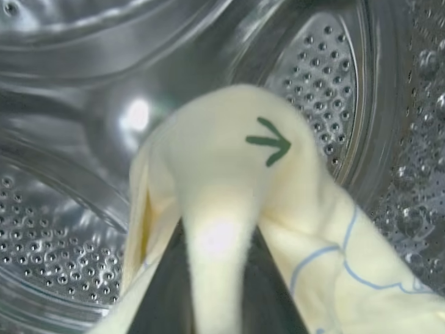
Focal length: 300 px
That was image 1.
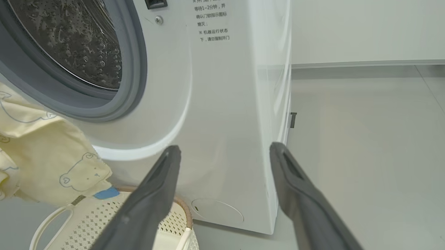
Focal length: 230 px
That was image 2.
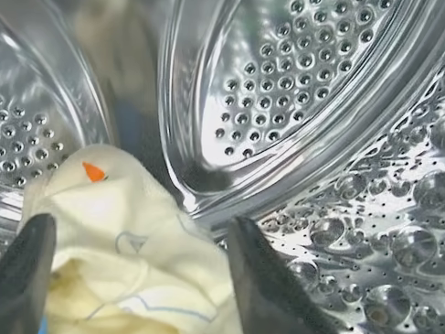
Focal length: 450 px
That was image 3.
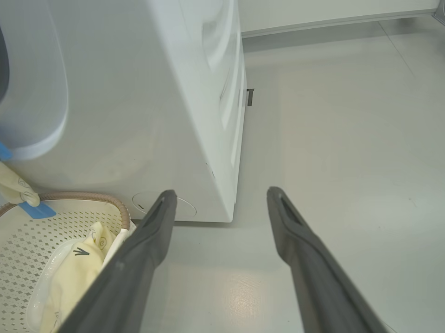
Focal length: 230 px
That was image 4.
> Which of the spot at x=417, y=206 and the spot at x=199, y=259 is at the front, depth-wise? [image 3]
The spot at x=199, y=259
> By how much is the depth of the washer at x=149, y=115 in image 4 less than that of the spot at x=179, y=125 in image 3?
6.0 inches
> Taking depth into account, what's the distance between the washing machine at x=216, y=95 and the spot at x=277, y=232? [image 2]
14.6 inches
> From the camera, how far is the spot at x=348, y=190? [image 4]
16.8 inches
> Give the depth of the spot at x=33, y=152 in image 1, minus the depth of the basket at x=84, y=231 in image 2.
-10.2 inches
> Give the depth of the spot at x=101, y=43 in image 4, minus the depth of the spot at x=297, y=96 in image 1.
-4.9 inches
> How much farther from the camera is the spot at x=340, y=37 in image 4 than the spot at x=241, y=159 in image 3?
13.0 inches
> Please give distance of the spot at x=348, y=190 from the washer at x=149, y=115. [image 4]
15.1 inches
